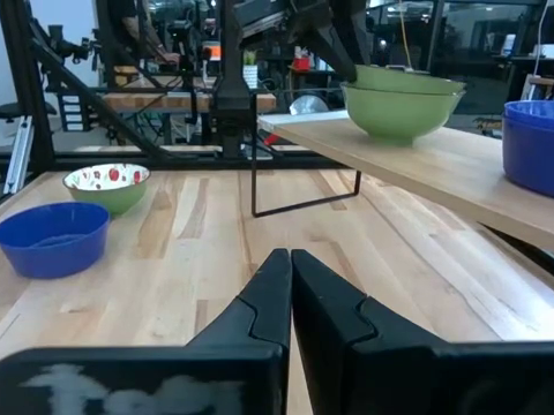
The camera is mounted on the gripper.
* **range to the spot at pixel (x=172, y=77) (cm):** 192.5
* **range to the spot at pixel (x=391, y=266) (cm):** 44.3
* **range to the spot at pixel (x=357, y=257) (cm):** 46.0
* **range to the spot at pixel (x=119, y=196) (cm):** 51.1
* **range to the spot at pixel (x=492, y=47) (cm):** 390.7
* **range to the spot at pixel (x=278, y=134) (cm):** 45.7
